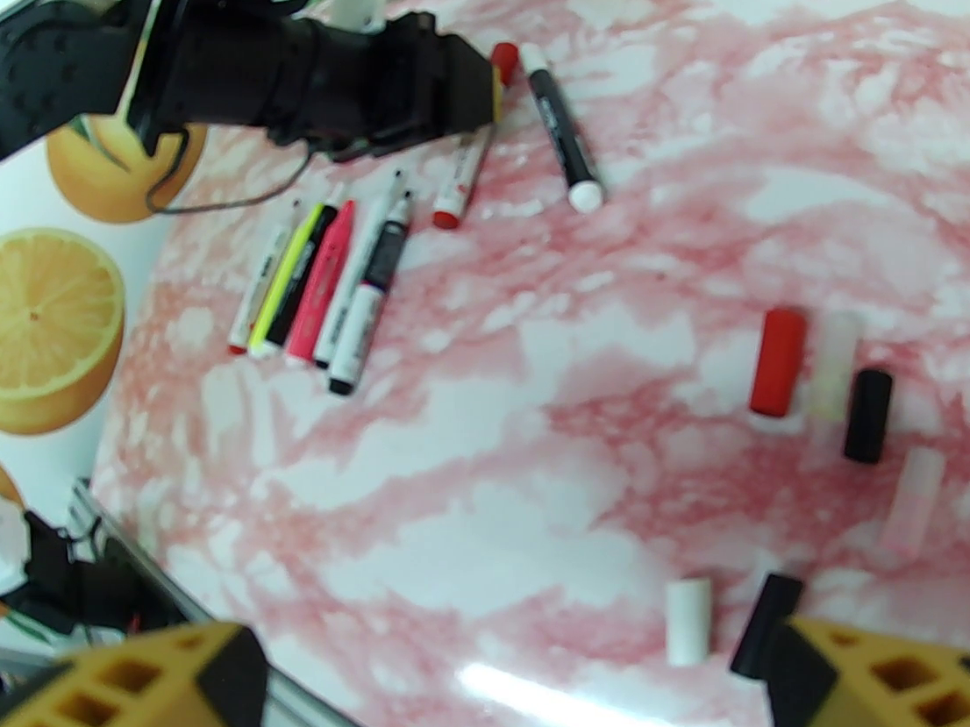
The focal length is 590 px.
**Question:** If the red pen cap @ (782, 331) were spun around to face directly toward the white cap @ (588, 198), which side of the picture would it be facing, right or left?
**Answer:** left

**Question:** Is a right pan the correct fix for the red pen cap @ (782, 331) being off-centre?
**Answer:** yes

